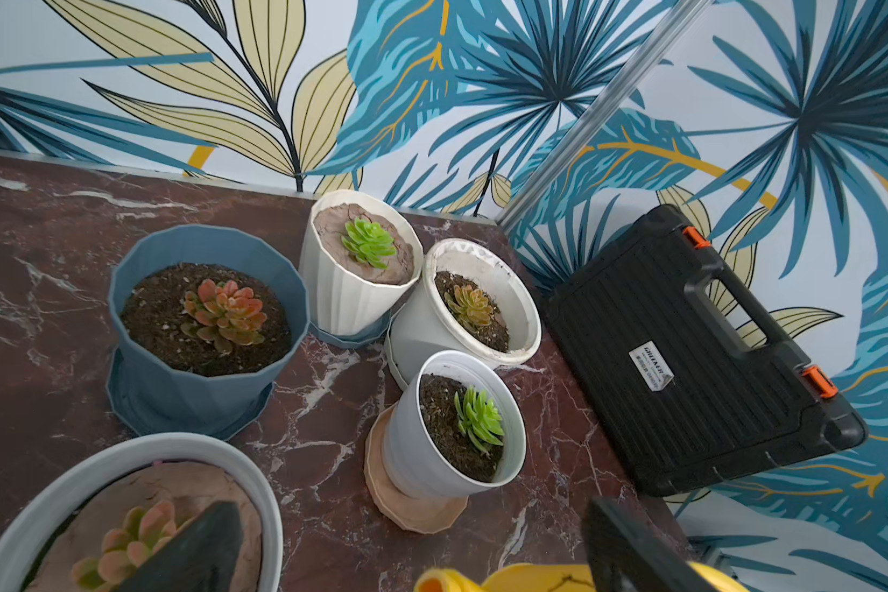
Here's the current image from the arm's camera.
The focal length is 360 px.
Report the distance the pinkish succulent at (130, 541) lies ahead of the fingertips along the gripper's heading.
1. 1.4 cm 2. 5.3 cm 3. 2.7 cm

2

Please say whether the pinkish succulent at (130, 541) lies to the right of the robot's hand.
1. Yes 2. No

2

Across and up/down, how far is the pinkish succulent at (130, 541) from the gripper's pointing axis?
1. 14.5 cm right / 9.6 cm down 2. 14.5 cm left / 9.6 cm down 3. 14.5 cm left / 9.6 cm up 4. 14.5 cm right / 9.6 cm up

2

